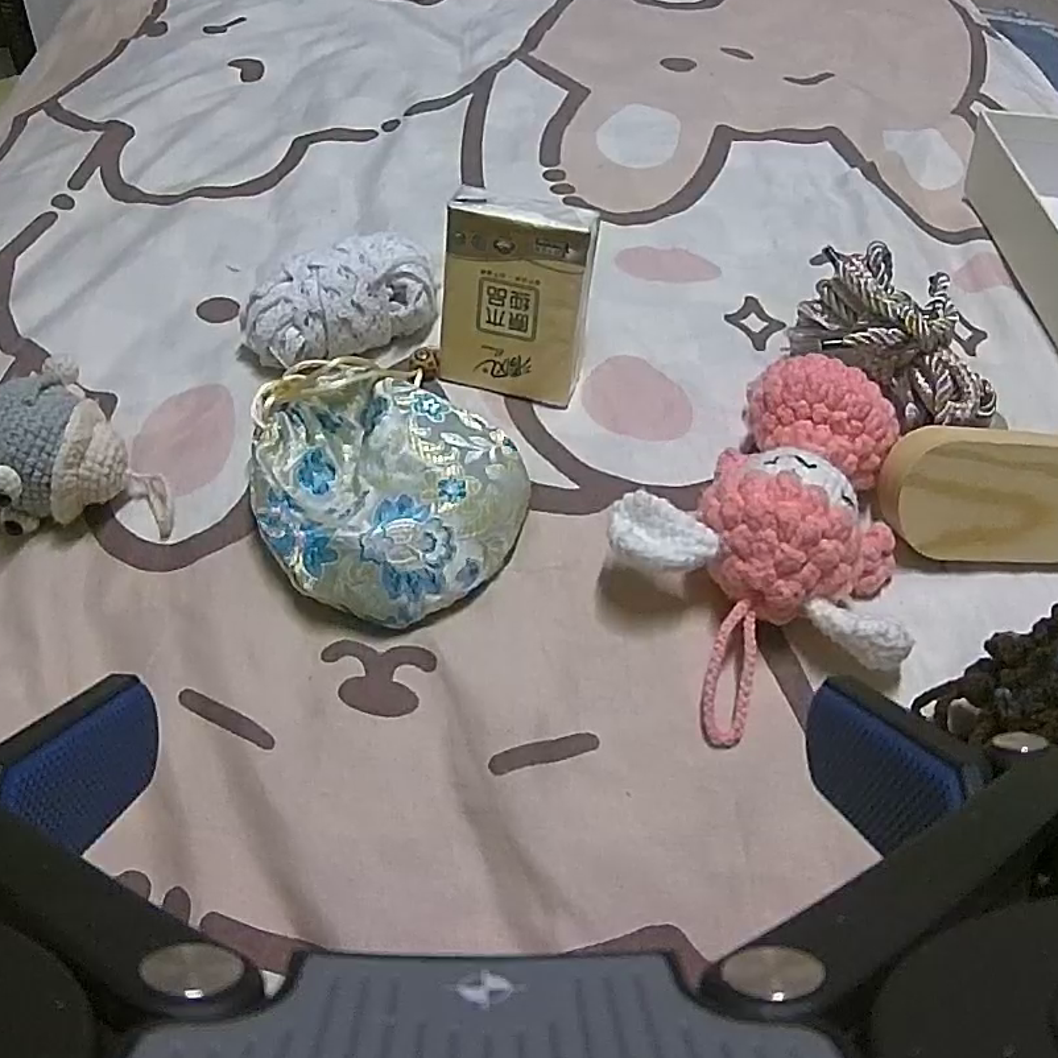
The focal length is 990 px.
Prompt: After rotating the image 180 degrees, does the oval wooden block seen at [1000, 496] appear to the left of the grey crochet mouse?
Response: yes

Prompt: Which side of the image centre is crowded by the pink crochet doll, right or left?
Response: right

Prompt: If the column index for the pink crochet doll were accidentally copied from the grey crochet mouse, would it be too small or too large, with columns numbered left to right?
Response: too small

